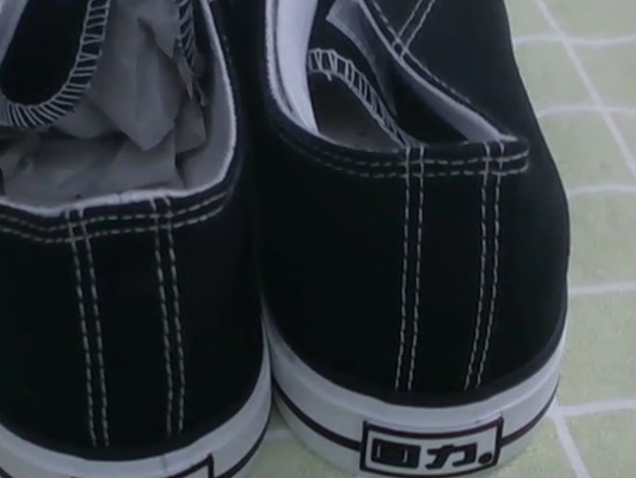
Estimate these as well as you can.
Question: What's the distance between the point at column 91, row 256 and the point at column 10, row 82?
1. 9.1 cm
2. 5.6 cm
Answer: 2

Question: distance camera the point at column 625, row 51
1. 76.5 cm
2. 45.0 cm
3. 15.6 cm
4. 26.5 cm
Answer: 2

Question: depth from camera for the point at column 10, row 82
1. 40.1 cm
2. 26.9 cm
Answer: 2

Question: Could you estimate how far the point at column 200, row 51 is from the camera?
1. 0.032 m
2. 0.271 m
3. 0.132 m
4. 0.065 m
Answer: 2

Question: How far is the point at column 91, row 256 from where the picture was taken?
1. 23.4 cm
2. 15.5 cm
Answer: 1

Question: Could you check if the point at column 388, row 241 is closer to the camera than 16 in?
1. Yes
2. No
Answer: 1

